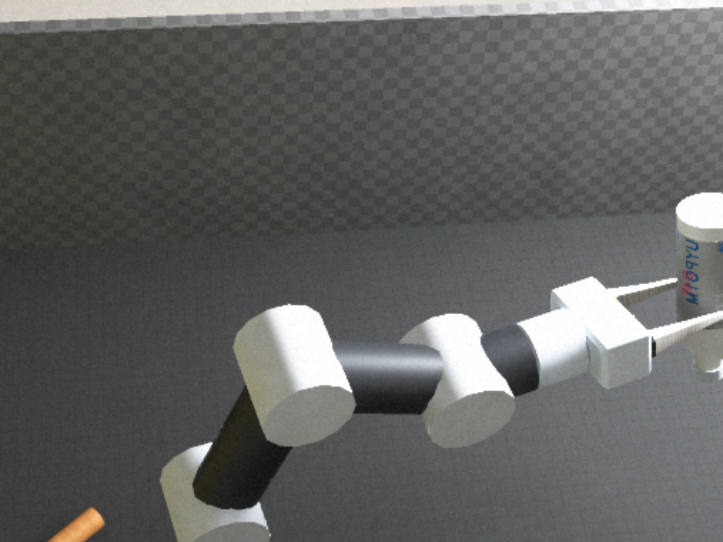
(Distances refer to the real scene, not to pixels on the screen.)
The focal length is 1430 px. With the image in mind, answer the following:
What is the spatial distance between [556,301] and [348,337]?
41.6 cm

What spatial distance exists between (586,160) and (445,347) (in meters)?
0.587

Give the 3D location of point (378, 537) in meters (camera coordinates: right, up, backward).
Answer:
(0.018, -0.285, -1.531)

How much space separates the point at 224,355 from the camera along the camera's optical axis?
5.516 ft

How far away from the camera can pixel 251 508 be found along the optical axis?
1314 mm

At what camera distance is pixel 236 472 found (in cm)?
127.0

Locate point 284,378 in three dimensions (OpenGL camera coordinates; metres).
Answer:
(-0.064, -0.089, -1.184)

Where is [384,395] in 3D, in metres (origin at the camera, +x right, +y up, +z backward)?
(0.020, -0.108, -1.239)

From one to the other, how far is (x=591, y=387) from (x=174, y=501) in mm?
573

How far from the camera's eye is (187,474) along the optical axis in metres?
1.328

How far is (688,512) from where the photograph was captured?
1572 millimetres

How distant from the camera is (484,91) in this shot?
5.492 feet

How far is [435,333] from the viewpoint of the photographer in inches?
50.63

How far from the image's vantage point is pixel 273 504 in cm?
155.1

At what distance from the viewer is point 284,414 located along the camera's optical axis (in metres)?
1.191
